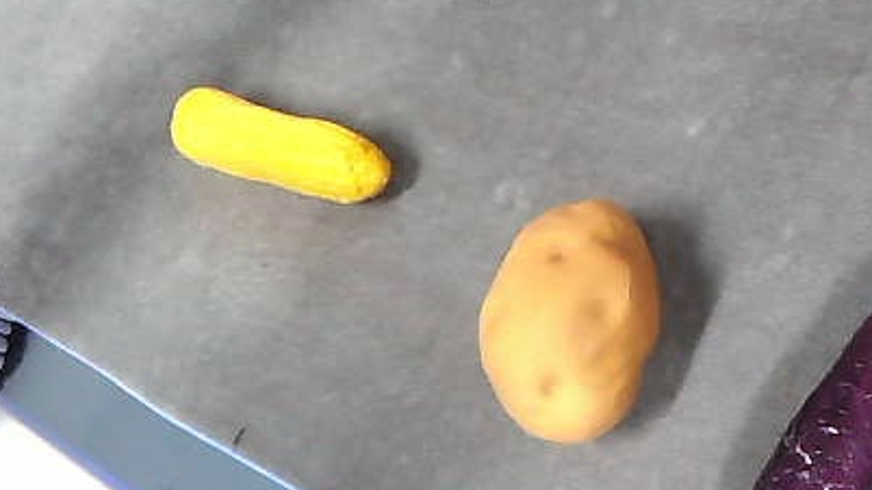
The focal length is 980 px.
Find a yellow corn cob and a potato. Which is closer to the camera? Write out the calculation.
Yellow corn cob: pixel (304, 155), depth ≈ 45.7 cm
Potato: pixel (569, 313), depth ≈ 34.4 cm
Depths: 34.4 < 45.7
Answer: potato
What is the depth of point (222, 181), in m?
0.521
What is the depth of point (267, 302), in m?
0.480
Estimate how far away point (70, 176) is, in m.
0.574
